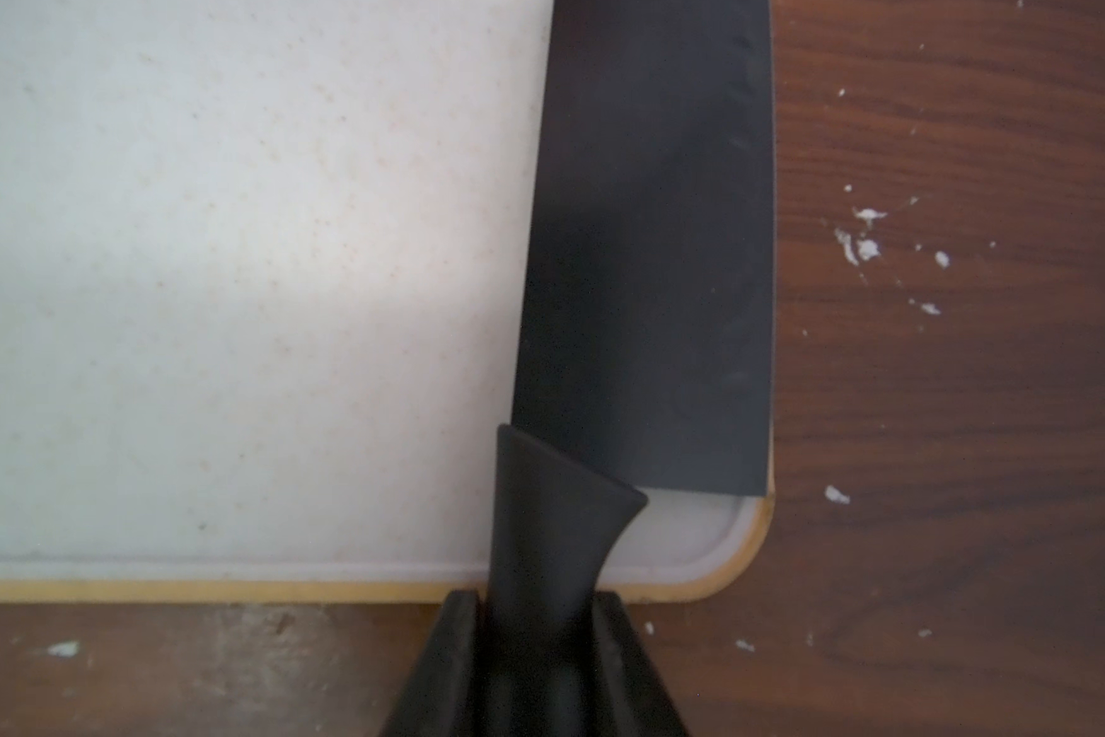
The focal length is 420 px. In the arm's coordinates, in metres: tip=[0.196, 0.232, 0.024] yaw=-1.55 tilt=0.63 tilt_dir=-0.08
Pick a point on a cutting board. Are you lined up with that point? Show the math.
Cutting board: pixel (216, 178)
Where the gripper would land, going straight down: (512, 601)
Error right in the picture ≈ -0.076 m
Error up in the picture ≈ 0.094 m
Picture right, in the arm's axes = (cos(yaw), sin(yaw)) = (cos(-1.55), sin(-1.55)) = (0.021, -1.000)
Picture up, in the arm's axes = (-sin(yaw), cos(yaw)) = (1.000, 0.021)
Move = error right × picture right + error up × picture up = -0.076 × (0.021, -1.000) + 0.094 × (1.000, 0.021) = (0.092, 0.078) m
Goal = tip + move = (0.196, 0.232) + (0.092, 0.078) = (0.288, 0.310) m
Distance to move = √(0.092² + 0.078²) = 0.121 m
Lined up (within 0.02 m)? 0.121 ≥ 0.02, so no
